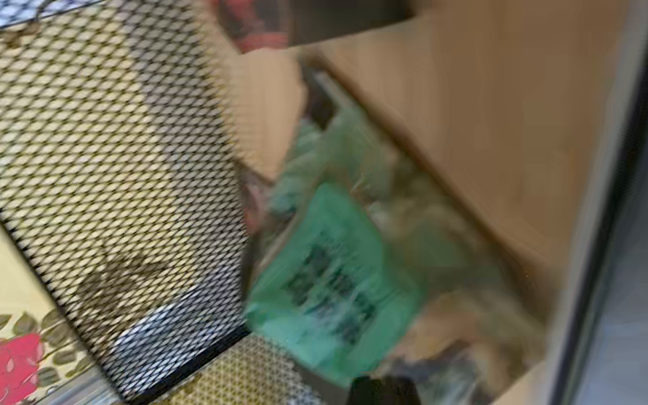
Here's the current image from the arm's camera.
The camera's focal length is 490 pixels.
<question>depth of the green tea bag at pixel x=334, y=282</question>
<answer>Approx. 0.12 m</answer>
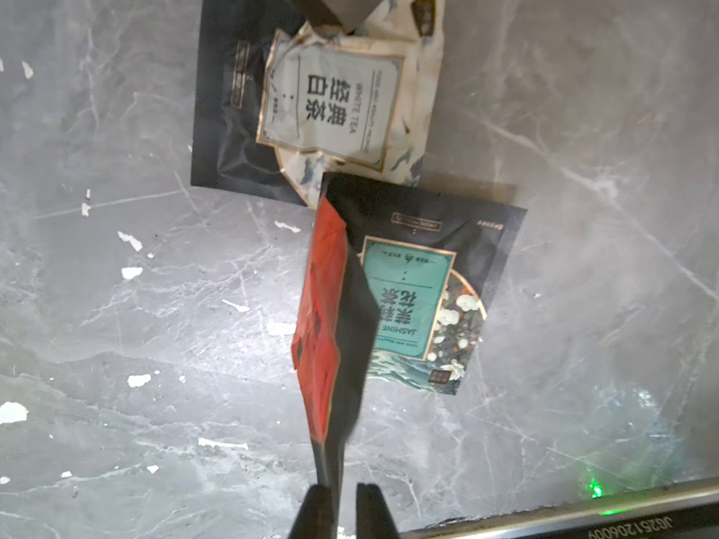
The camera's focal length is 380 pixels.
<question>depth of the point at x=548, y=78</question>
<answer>Approx. 0.15 m</answer>
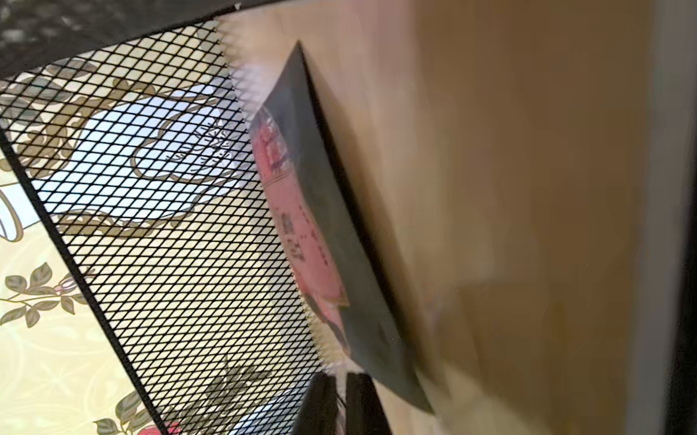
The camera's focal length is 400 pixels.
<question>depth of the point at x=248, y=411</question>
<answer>Approx. 0.71 m</answer>
